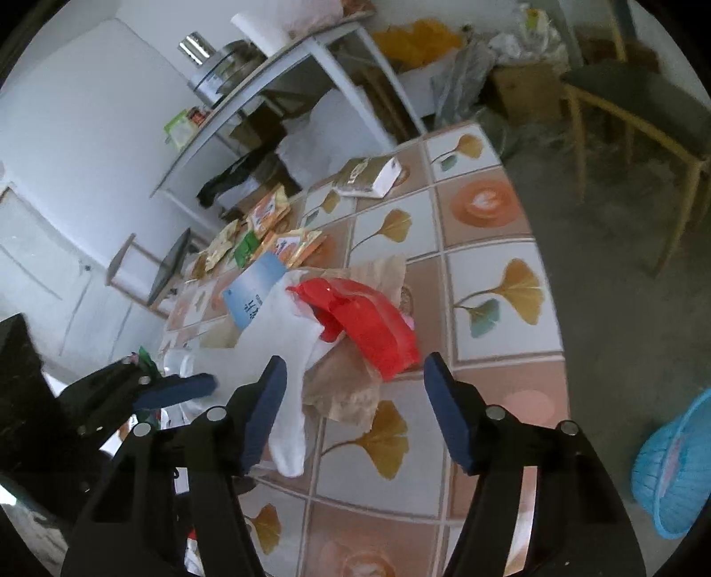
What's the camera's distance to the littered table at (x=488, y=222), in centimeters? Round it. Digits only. 21
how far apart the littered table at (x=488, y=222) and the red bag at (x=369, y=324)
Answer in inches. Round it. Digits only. 5
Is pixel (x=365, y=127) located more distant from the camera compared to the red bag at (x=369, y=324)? yes
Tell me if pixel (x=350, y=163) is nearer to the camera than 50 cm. yes
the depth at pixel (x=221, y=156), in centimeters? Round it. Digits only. 151
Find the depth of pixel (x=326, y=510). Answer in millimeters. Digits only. 149
